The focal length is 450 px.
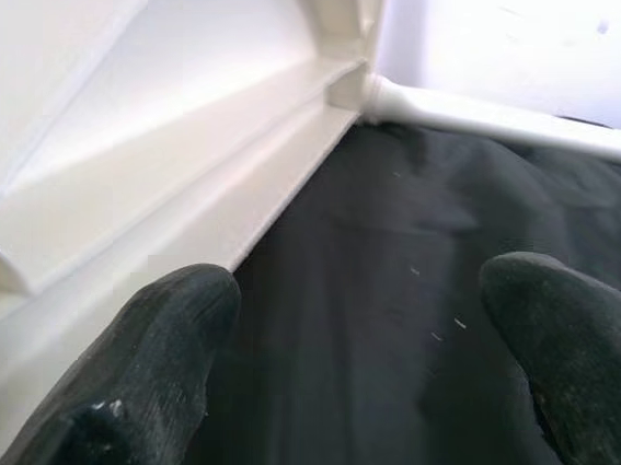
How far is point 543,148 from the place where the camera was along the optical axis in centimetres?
38.1

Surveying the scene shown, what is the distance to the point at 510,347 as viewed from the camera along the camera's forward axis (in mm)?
88

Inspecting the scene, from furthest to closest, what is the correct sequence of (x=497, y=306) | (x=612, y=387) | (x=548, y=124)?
(x=548, y=124), (x=497, y=306), (x=612, y=387)

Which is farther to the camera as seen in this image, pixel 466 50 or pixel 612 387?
pixel 466 50

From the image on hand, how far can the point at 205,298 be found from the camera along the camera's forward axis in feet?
0.269

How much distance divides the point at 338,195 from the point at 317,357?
12.5cm

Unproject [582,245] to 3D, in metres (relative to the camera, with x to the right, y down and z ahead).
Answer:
(0.136, 0.007, 0.217)

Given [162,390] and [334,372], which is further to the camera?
[334,372]

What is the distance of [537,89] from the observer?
52.3cm

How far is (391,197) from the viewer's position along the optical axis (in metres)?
0.252

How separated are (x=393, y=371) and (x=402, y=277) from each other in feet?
0.177

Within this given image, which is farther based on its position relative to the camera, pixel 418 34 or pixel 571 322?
pixel 418 34

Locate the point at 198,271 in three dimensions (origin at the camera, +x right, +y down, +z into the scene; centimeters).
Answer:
(-2.2, 0.8, 8.6)

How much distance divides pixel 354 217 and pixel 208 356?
6.05 inches

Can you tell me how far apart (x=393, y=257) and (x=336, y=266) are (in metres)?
0.028

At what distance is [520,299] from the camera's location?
85 mm

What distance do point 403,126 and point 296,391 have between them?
1.017ft

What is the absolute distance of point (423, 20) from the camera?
0.519 metres

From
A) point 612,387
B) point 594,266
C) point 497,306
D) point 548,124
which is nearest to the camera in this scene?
point 612,387

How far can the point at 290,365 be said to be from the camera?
0.137 meters

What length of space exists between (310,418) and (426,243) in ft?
0.373

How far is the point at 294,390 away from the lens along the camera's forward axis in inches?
5.07

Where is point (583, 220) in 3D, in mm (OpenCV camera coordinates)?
(154, -7, 243)
